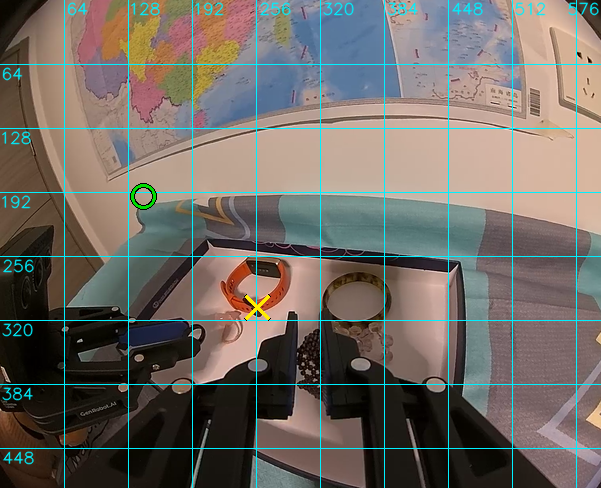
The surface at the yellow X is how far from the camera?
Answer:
Close to 218 millimetres.
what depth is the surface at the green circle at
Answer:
Roughly 512 millimetres.
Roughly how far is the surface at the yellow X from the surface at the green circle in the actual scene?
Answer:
approx 493 millimetres
